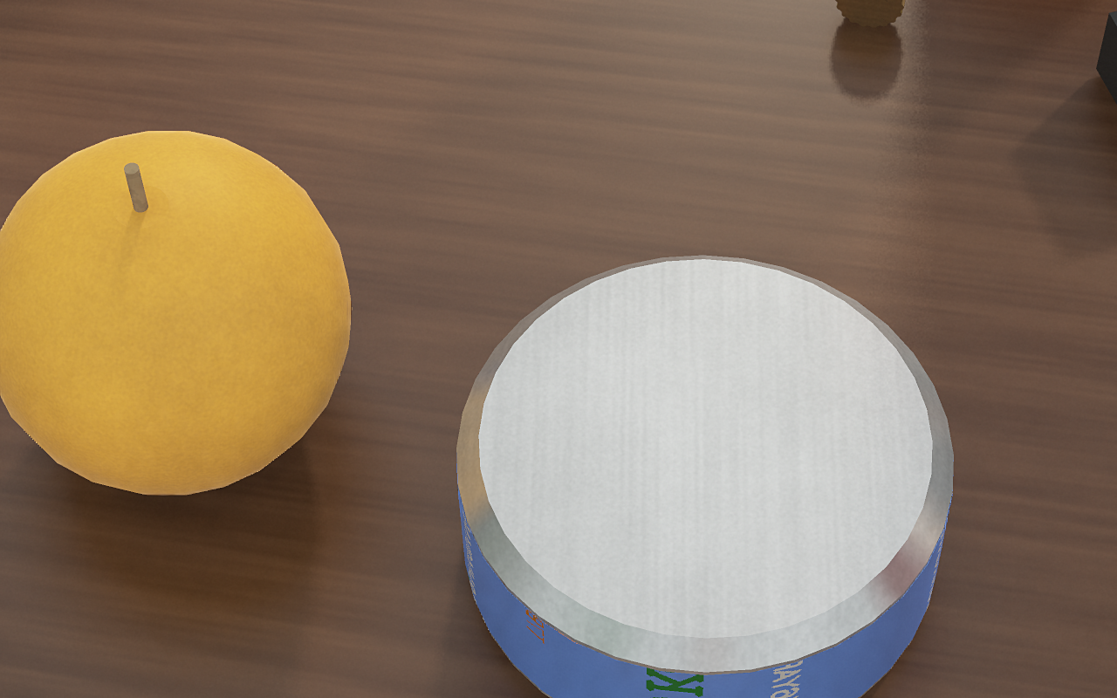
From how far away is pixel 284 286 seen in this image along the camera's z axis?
1.389 ft

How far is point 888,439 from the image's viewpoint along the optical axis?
0.42 meters

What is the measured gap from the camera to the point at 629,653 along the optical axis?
402 millimetres

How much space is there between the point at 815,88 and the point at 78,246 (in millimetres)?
169

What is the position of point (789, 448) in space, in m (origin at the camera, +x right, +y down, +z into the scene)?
(0.039, 0.017, 0.420)

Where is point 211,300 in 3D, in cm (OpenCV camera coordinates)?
(-5.8, -0.8, 41.6)

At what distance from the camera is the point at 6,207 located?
0.50 m

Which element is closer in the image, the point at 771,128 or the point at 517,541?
the point at 517,541

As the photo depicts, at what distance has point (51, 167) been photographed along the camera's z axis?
1.659ft

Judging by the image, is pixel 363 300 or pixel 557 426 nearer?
pixel 557 426

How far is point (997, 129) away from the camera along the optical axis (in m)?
0.51

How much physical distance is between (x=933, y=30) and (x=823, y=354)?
0.12 meters

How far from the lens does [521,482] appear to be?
41.7cm

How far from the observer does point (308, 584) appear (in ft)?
1.47

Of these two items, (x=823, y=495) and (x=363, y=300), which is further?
(x=363, y=300)

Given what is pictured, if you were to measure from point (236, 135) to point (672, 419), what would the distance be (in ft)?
0.44

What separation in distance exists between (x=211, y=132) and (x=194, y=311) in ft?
0.34

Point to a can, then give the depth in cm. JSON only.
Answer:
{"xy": [702, 487], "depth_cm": 41.6}
